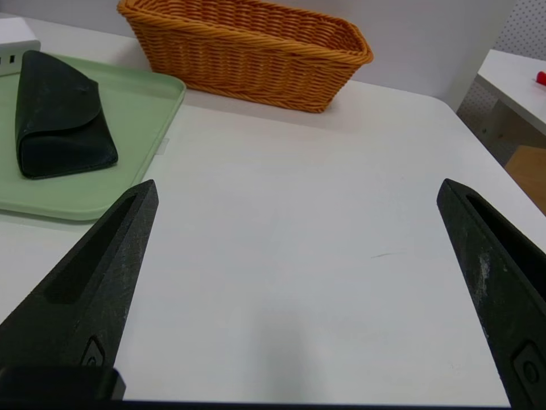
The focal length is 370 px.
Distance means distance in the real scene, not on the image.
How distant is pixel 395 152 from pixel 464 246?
1.170 ft

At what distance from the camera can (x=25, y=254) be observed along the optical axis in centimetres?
22.8

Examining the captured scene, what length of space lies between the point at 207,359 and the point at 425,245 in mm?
207

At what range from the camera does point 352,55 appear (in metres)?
0.408

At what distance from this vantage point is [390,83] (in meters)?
0.621

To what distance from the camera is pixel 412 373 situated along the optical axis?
219mm

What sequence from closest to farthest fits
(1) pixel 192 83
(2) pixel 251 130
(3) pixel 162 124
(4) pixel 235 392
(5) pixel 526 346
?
1. (5) pixel 526 346
2. (4) pixel 235 392
3. (3) pixel 162 124
4. (2) pixel 251 130
5. (1) pixel 192 83

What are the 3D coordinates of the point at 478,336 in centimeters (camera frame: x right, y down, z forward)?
(13.8, 8.9, 25.0)

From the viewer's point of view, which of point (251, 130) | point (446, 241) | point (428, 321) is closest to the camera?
point (428, 321)

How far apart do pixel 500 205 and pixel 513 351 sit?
1.197 feet

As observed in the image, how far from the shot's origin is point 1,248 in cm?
22.7

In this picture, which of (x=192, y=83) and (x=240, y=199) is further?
(x=192, y=83)

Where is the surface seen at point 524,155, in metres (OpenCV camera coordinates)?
(1.539, -0.305, 2.280)

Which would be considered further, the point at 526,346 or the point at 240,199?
the point at 240,199

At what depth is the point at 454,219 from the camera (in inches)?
4.37

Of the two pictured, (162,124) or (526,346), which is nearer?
(526,346)

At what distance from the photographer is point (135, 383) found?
0.601 feet

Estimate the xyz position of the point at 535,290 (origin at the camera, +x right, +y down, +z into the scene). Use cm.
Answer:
(5.4, 1.8, 7.6)

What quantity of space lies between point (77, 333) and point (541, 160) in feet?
9.123

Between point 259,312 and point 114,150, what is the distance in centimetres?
18.6

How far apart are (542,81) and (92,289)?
108.3 centimetres

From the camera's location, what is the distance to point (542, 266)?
0.275 ft

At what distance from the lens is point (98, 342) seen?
75 millimetres
